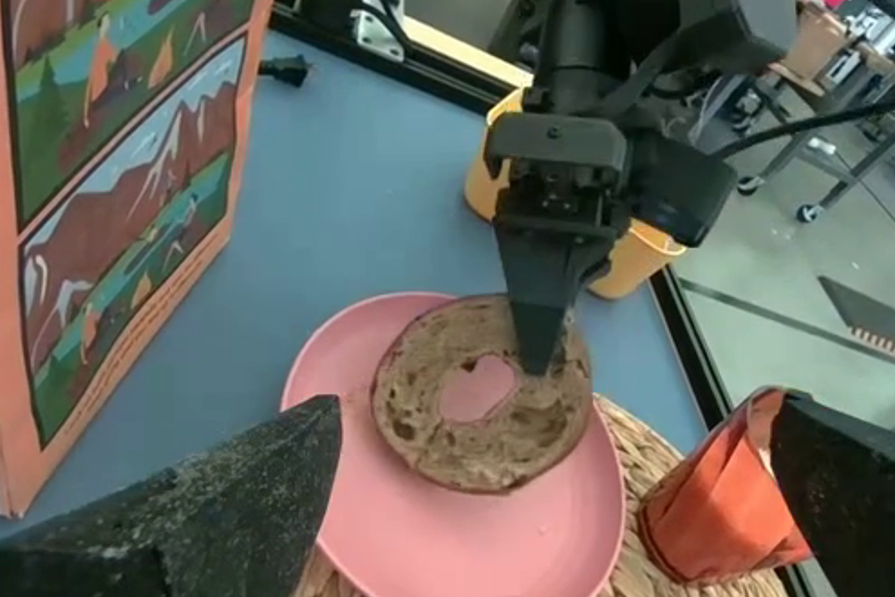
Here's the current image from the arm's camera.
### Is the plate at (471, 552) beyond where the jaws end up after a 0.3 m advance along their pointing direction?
Nope

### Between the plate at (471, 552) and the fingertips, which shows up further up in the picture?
The fingertips

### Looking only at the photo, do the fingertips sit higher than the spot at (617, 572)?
Yep

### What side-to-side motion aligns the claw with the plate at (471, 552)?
0.022 m left

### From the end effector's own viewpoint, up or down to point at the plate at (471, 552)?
Down

